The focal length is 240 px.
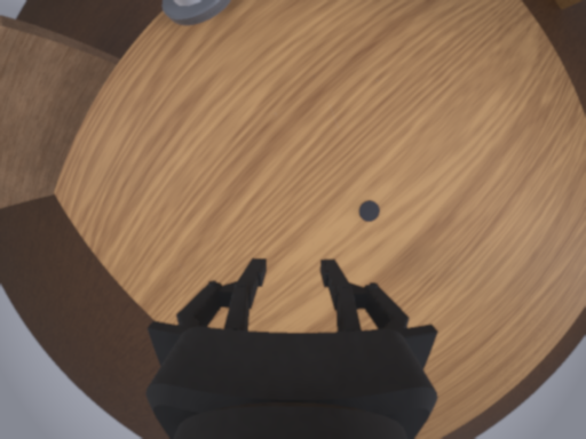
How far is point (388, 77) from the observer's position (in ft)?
0.675

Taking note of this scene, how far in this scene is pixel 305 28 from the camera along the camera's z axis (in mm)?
197

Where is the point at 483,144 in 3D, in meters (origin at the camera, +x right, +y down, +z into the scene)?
(0.227, -0.089, 0.213)

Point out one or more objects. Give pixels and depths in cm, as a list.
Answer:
- coin (369,210): 23.9 cm

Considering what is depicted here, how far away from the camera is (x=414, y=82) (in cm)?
20.4

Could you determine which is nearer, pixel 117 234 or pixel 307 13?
pixel 307 13

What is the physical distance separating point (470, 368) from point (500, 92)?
45.6cm

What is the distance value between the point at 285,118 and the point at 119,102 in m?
0.219

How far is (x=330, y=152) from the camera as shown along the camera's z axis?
0.753 feet

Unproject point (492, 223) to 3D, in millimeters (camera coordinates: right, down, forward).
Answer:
(257, 5, 234)

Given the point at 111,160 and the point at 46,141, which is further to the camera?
the point at 46,141

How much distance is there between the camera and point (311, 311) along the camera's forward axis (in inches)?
10.77

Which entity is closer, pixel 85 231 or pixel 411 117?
pixel 411 117

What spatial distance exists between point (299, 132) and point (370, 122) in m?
0.073

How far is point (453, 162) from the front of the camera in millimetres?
222

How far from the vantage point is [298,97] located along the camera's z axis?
0.715 feet

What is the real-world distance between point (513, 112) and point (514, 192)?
10.7 cm

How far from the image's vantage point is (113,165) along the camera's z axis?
244 millimetres
